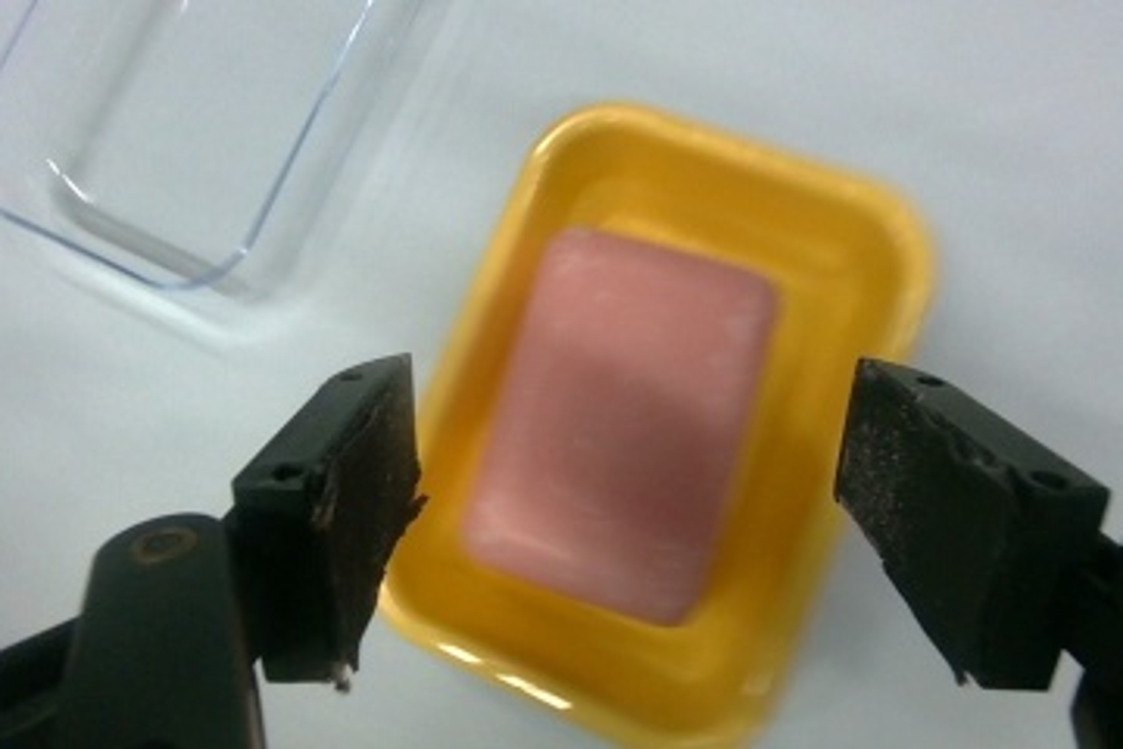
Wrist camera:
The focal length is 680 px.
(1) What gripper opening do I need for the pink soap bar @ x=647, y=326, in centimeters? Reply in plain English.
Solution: Measured across, the pink soap bar @ x=647, y=326 comes to 5.0 cm.
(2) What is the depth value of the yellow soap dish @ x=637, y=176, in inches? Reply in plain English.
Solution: From where the picture was taken, the yellow soap dish @ x=637, y=176 is about 6.5 in away.
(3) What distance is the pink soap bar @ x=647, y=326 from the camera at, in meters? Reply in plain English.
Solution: The pink soap bar @ x=647, y=326 lies at roughly 0.141 m from the camera.
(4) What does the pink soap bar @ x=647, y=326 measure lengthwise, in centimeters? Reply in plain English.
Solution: Along its longest axis, the pink soap bar @ x=647, y=326 measures 7.4 cm.
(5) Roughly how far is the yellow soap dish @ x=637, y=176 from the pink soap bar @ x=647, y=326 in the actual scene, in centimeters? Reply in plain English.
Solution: The direct distance between the yellow soap dish @ x=637, y=176 and the pink soap bar @ x=647, y=326 works out to 4.5 cm.
